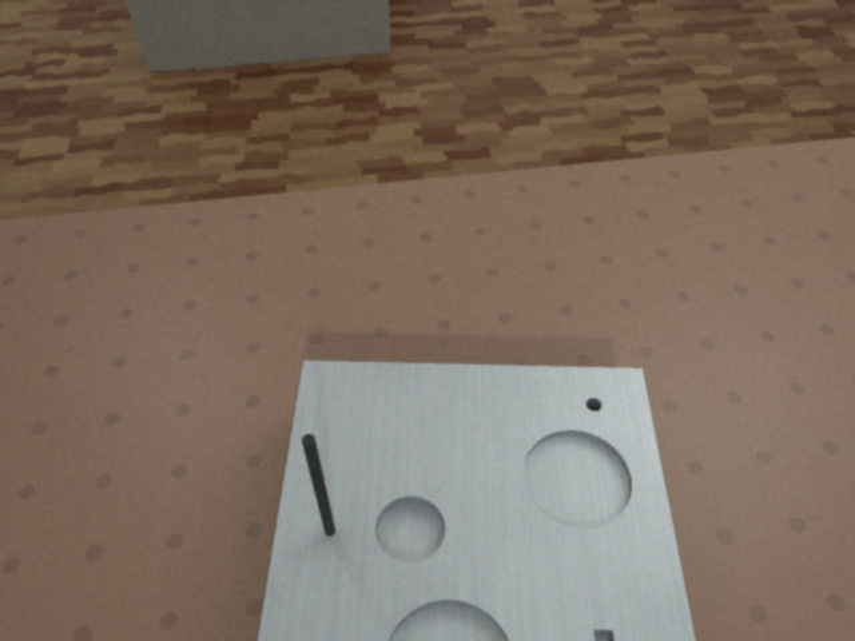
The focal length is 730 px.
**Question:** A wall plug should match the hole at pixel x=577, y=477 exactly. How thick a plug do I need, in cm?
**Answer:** 4

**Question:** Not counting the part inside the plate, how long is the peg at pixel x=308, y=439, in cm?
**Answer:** 7

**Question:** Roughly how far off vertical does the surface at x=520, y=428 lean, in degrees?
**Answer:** 90

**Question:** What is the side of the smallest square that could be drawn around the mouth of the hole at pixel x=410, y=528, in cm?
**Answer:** 3

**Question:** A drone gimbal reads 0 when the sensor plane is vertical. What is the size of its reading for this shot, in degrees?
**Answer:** 51

